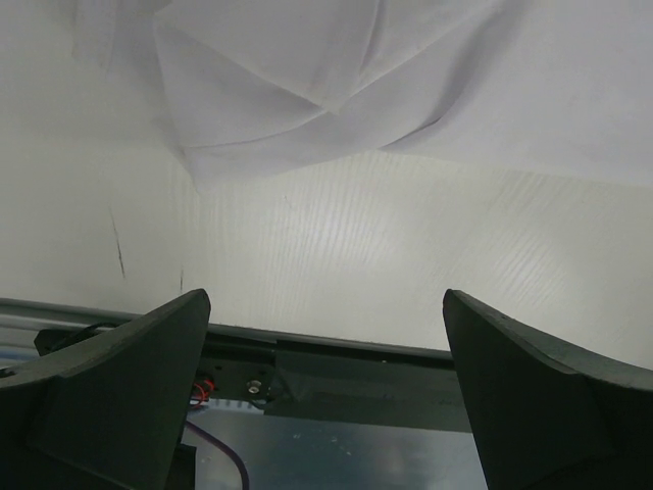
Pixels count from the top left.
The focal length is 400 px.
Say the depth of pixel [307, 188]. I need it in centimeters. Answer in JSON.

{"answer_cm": 24.0}

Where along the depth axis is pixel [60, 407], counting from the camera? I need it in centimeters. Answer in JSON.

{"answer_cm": 6.8}

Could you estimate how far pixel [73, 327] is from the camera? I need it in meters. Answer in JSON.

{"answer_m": 0.322}

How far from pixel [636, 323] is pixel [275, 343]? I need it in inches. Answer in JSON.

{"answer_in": 12.4}

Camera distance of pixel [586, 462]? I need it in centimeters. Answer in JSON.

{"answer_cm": 6.8}

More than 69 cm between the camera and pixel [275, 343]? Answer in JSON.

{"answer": false}

